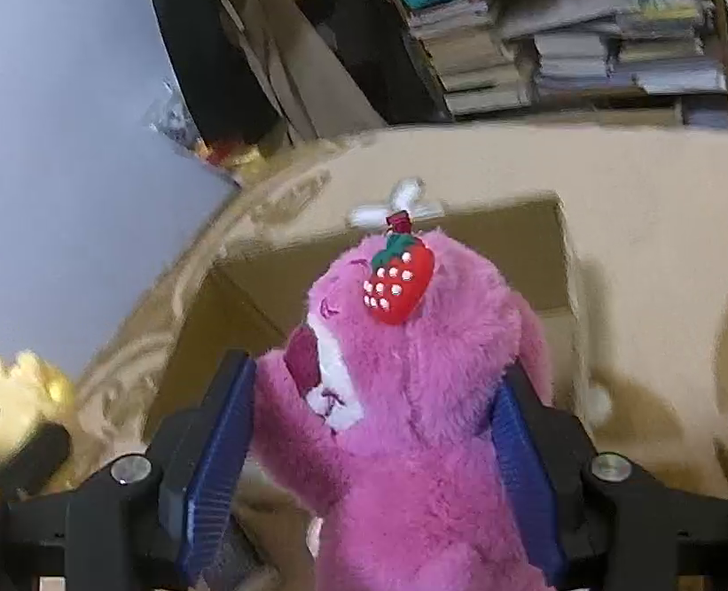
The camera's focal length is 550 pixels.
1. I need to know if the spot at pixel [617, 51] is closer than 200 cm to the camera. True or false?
True
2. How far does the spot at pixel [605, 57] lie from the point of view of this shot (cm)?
In this image, the depth of the spot at pixel [605, 57] is roughly 97.9 cm.
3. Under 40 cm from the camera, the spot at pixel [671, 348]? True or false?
True
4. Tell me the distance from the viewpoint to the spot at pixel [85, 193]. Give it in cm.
In this image, the depth of the spot at pixel [85, 193] is roughly 123.2 cm.
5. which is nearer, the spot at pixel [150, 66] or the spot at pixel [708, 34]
Comparing how far the spot at pixel [150, 66] and the spot at pixel [708, 34] are from the camera, the nearer is the spot at pixel [708, 34].
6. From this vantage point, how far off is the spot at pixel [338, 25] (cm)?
As far as I can tell, the spot at pixel [338, 25] is 118.0 cm from the camera.
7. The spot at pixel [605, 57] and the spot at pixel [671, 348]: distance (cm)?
The actual distance between the spot at pixel [605, 57] and the spot at pixel [671, 348] is close to 90.5 cm.
